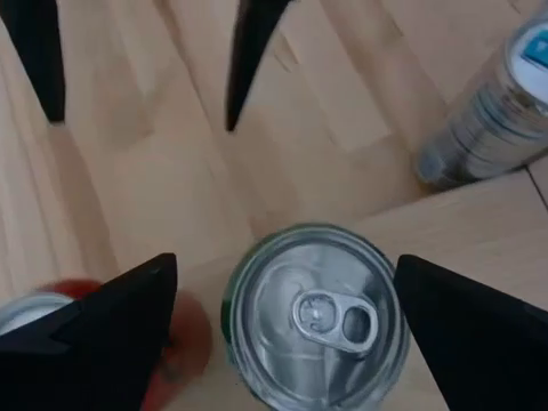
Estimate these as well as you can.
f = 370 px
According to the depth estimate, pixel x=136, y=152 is 31.4 cm from the camera.
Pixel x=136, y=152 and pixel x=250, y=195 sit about 10.8 cm from each other.
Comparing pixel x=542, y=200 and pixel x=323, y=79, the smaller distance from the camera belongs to pixel x=542, y=200.
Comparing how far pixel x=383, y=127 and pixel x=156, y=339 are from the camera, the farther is pixel x=383, y=127.
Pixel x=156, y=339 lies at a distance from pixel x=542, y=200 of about 25.2 cm.
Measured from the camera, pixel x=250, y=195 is 29.7 cm away.
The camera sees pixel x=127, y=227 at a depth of 29.8 cm.
